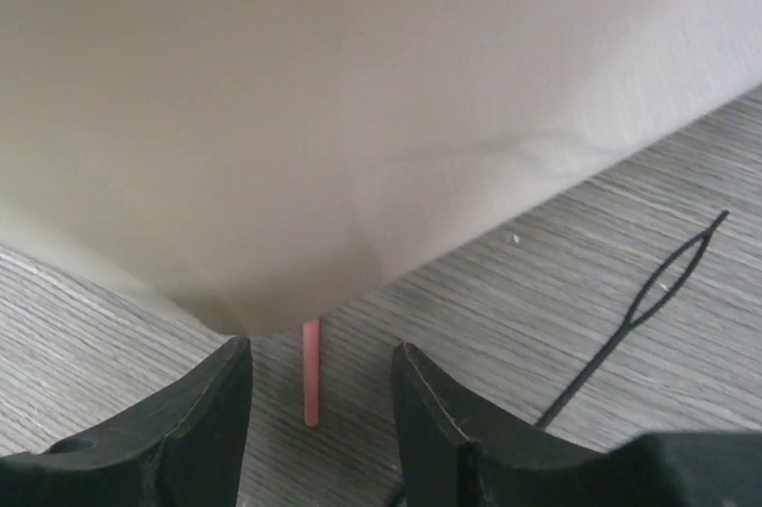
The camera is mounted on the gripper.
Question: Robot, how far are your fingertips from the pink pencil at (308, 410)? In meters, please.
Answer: Around 0.017 m, I'd say.

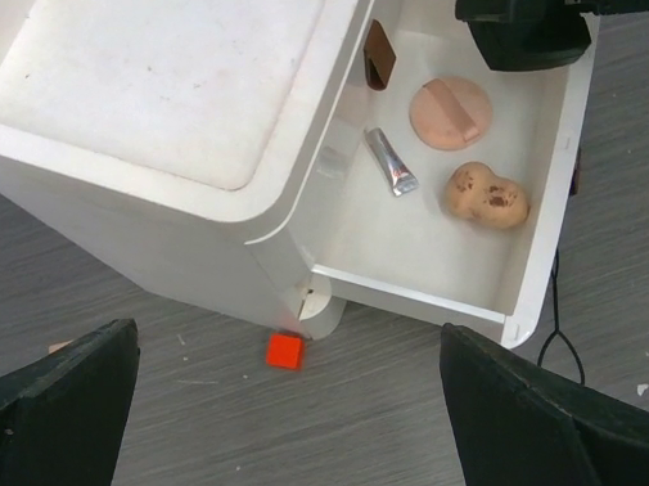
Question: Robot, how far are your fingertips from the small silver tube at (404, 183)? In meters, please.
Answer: Around 0.278 m, I'd say.

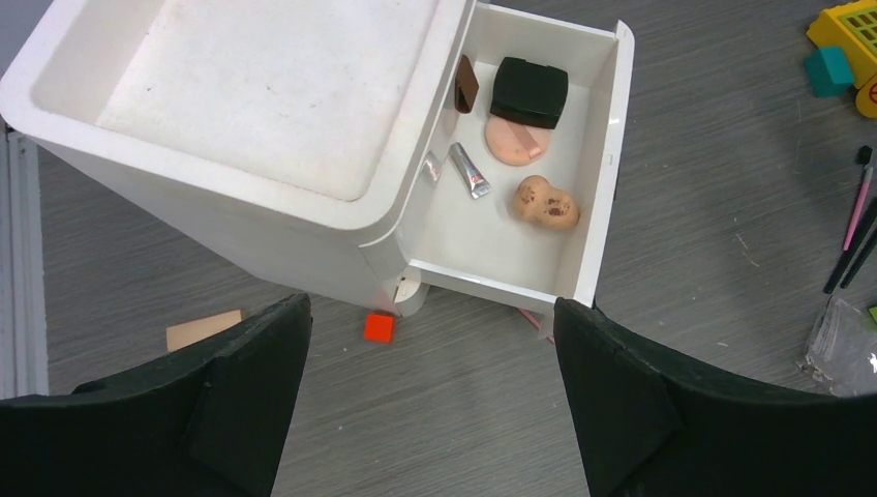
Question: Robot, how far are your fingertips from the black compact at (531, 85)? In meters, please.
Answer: Around 0.314 m, I'd say.

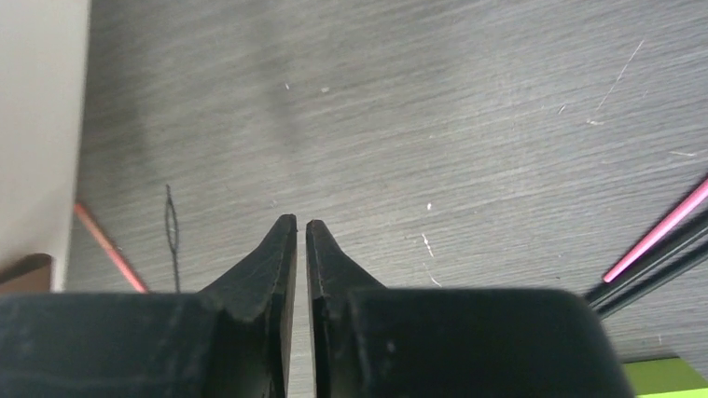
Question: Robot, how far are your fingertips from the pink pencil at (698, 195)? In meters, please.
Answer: Around 0.216 m, I'd say.

